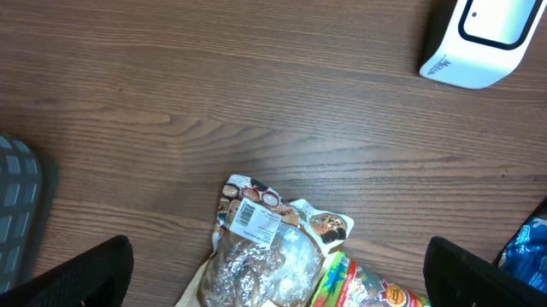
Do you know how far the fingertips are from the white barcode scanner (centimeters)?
34.4 centimetres
